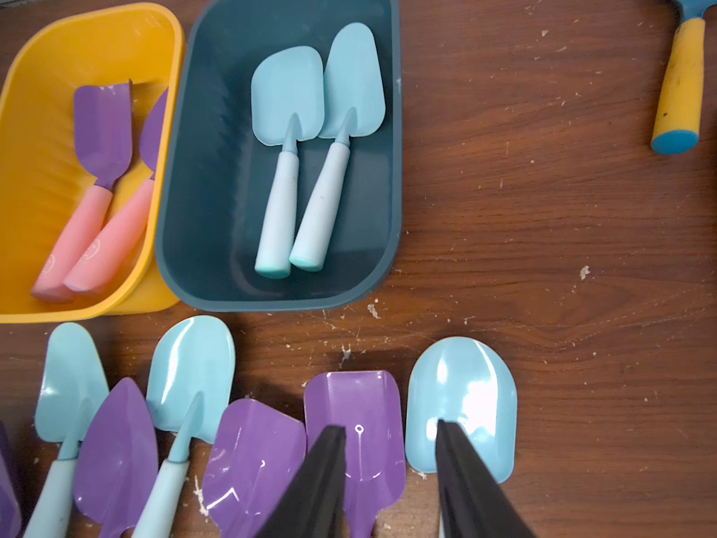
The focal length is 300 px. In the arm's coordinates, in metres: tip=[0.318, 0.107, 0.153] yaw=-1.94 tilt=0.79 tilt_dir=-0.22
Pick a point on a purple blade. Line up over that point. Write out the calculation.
Purple blade: pixel (374, 405)
Where the gripper would land: (410, 407)
Offset right in the picture: about -0.025 m
Offset up in the picture: about 0.001 m
Picture right, in the arm's axes = (cos(yaw), sin(yaw)) = (cos(-1.94), sin(-1.94)) = (-0.361, -0.933)
Picture up, in the arm's axes = (-sin(yaw), cos(yaw)) = (0.933, -0.361)
Move = offset right * picture right + offset up * picture up = -0.025 * (-0.361, -0.933) + 0.001 * (0.933, -0.361) = (0.010, 0.023) m
Target = tip + move = (0.318, 0.107) + (0.010, 0.023) = (0.328, 0.130) m
Length of the move = sqrt(0.010^2 + 0.023^2) = 0.025 m
Lined up to begin with (within 0.02 m)? 0.025 >= 0.02, so no
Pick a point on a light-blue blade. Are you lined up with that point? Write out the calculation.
Light-blue blade: pixel (471, 381)
Where the gripper would land: (410, 407)
Offset right in the picture: about 0.043 m
Offset up in the picture: about 0.018 m
Picture right, in the arm's axes = (cos(yaw), sin(yaw)) = (cos(-1.94), sin(-1.94)) = (-0.361, -0.933)
Picture up, in the arm's axes = (-sin(yaw), cos(yaw)) = (0.933, -0.361)
Move = offset right * picture right + offset up * picture up = 0.043 * (-0.361, -0.933) + 0.018 * (0.933, -0.361) = (0.001, -0.047) m
Target = tip + move = (0.318, 0.107) + (0.001, -0.047) = (0.319, 0.060) m
Length of the move = sqrt(0.001^2 + (-0.047)^2) = 0.047 m
Lined up (within 0.02 m)? 0.047 >= 0.02, so no
